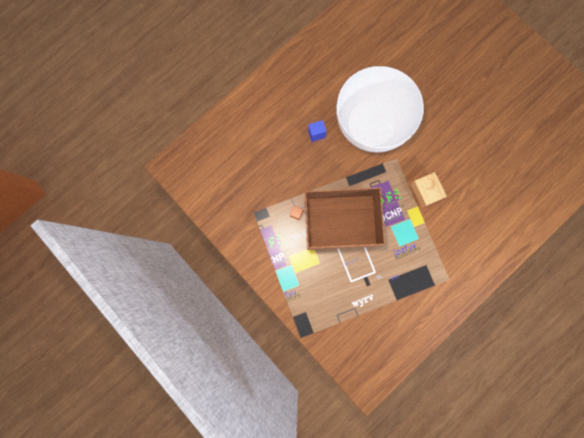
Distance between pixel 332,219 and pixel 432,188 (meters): 0.252
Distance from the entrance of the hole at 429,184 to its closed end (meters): 0.004
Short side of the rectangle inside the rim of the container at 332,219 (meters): 0.126
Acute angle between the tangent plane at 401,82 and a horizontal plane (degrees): 82
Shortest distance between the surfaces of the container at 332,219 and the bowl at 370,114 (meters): 0.089
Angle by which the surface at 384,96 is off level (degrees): 53
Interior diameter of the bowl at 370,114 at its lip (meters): 0.196
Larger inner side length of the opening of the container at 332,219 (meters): 0.168
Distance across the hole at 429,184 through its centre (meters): 0.027
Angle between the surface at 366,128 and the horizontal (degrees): 0
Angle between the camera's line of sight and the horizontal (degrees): 82
